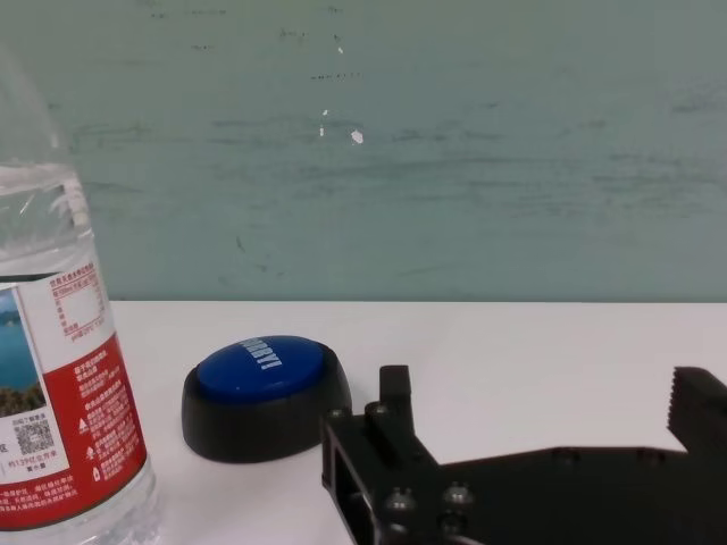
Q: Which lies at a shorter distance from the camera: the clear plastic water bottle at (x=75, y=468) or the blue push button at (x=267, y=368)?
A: The clear plastic water bottle.
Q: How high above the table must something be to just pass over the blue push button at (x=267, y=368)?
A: Around 4.2 cm.
